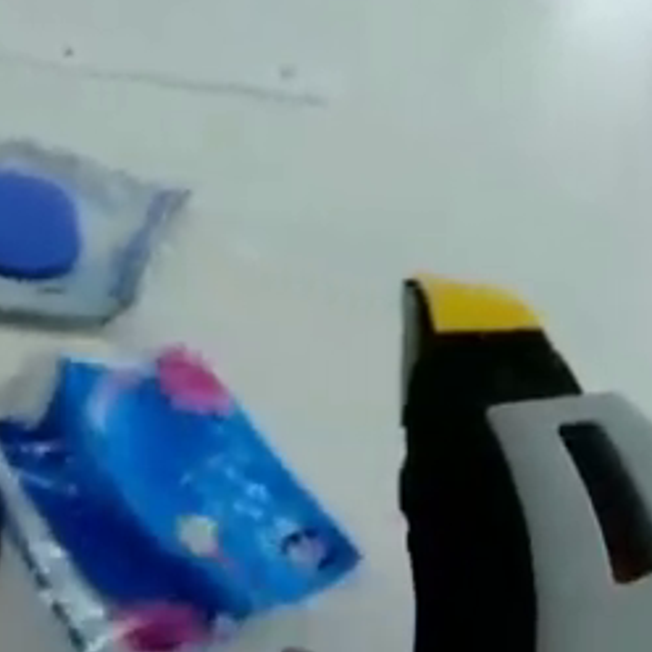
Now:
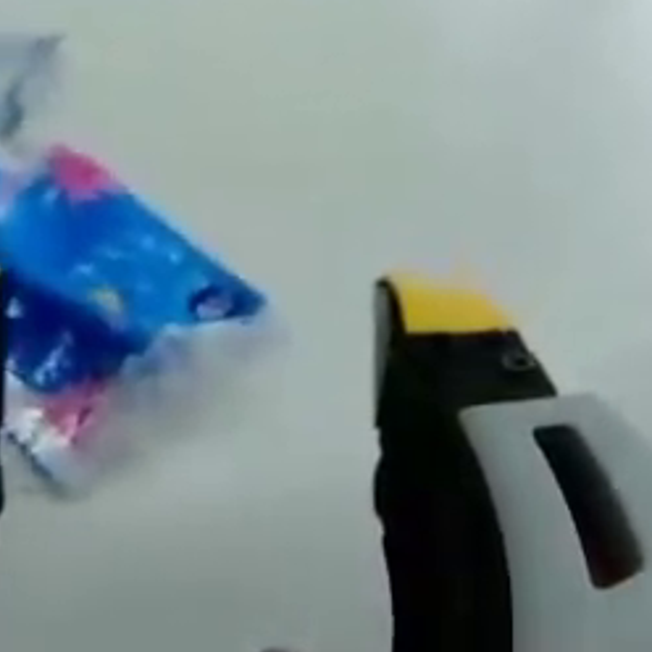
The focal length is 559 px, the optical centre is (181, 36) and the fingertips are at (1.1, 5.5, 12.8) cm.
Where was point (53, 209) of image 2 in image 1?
[158, 418]
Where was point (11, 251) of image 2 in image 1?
[109, 464]
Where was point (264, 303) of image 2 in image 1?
[359, 558]
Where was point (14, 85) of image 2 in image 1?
[128, 243]
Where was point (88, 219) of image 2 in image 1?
[192, 435]
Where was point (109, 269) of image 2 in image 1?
[207, 497]
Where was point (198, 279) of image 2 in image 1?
[295, 524]
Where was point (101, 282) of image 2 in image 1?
[197, 508]
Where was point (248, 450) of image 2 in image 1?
out of view
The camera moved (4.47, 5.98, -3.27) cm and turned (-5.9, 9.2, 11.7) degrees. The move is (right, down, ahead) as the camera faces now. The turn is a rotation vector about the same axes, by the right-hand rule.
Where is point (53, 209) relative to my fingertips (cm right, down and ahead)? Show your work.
In image 1: (158, 418)
Lens distortion: too large to triangulate
Depth by eye: about 23.0 cm
Right of the camera: about -5.5 cm
Down from the camera: about 7.5 cm
From the fingertips = (right, down, depth) - fingertips = (-5.5, 7.5, 23.0) - (1.1, 5.5, 12.8) = (-6.6, 2.0, 10.2) cm
Is that point where the fingertips would close? no
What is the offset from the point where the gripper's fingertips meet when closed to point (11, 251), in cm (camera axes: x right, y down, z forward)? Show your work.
In image 1: (109, 464)
Lens distortion: too large to triangulate
Depth by eye: about 19.9 cm
Right of the camera: about -6.6 cm
Down from the camera: about 8.4 cm
From the fingertips = (right, down, depth) - fingertips = (-6.6, 8.4, 19.9) - (1.1, 5.5, 12.8) = (-7.7, 2.9, 7.1) cm
Is that point where the fingertips would close? no
